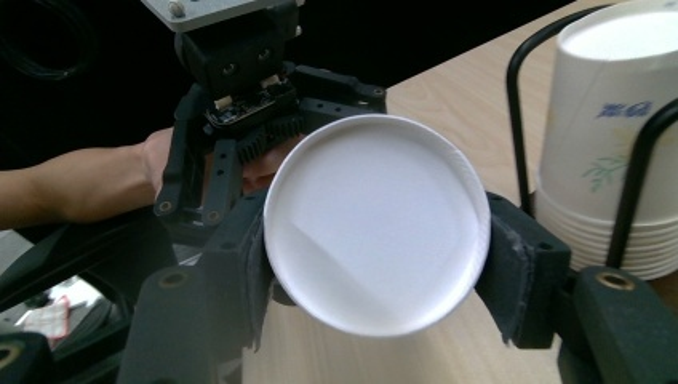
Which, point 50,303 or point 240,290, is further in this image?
point 50,303

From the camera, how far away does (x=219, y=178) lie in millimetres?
157

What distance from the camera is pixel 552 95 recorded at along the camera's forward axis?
6.29 inches

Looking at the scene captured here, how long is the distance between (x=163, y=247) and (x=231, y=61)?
33.3 centimetres

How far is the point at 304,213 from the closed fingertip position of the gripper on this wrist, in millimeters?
33

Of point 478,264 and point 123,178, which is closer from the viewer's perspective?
point 478,264

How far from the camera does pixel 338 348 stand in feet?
0.758

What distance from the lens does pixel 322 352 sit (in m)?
0.233

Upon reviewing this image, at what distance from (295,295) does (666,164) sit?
0.158m

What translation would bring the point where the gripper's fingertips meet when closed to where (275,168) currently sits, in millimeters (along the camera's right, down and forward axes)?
(-45, -20, 89)

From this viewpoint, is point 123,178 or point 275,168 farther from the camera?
point 123,178

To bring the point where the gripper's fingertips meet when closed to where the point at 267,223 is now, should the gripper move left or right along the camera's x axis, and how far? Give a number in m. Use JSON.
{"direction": "left", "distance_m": 0.025}

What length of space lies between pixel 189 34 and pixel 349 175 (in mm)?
113

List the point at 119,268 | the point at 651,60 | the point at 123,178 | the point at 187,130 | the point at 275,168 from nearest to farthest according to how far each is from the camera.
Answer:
the point at 651,60 → the point at 187,130 → the point at 275,168 → the point at 123,178 → the point at 119,268

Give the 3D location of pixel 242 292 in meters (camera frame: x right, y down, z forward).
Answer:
(-0.019, 0.020, 0.070)

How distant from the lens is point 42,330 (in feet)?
4.266

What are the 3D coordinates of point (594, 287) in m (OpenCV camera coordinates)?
(0.047, 0.018, 0.063)

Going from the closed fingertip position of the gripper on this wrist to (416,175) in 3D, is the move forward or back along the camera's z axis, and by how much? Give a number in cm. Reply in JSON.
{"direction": "back", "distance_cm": 2.9}

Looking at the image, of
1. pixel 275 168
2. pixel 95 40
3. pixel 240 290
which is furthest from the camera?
pixel 95 40

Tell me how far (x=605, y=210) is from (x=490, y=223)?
0.375 feet

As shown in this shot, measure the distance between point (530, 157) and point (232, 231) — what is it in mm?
285

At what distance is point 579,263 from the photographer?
0.626 ft

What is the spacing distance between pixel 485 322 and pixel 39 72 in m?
1.118

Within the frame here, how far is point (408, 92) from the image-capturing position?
17.95 inches

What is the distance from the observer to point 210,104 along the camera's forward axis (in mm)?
175

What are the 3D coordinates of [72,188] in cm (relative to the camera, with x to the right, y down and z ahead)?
(-27.3, -0.4, 35.5)

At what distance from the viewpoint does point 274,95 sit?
0.178m
